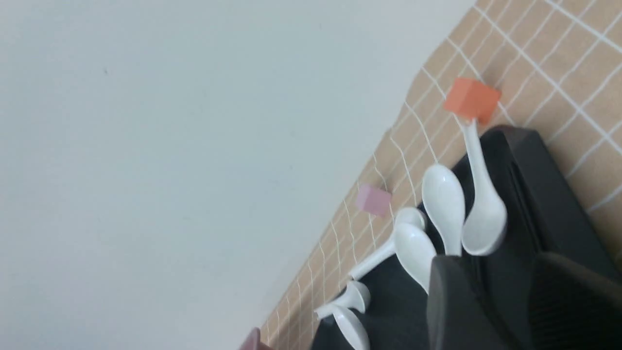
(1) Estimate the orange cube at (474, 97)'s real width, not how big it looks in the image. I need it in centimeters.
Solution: Approximately 4.6 centimetres.
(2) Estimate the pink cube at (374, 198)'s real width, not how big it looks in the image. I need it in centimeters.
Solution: Approximately 4.3 centimetres.
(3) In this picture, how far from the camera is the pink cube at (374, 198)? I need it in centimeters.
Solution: Approximately 58.1 centimetres.
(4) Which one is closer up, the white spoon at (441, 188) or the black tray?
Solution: The black tray.
